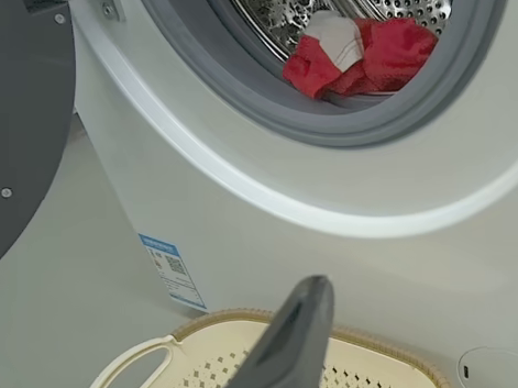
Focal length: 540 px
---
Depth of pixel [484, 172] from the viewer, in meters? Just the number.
0.362
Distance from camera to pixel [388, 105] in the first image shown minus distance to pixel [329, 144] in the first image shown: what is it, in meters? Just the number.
-0.060
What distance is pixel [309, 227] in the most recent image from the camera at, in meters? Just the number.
0.491
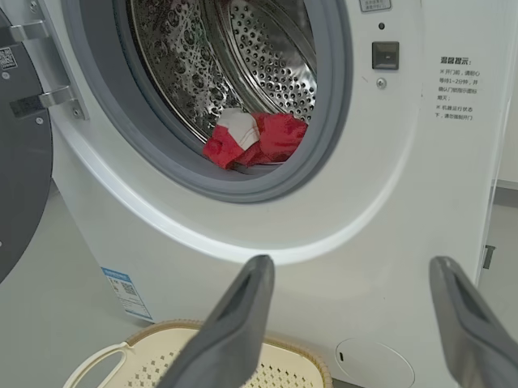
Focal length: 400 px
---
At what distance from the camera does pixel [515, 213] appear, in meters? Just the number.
0.837
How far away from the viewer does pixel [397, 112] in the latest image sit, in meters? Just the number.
0.323
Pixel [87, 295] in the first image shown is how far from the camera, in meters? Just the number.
0.841
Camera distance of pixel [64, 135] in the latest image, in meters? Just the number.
0.551
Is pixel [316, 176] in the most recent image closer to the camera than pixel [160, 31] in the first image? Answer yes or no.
yes
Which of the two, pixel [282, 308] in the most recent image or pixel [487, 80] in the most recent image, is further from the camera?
pixel [282, 308] in the most recent image
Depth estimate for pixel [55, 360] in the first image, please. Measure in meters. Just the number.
0.750
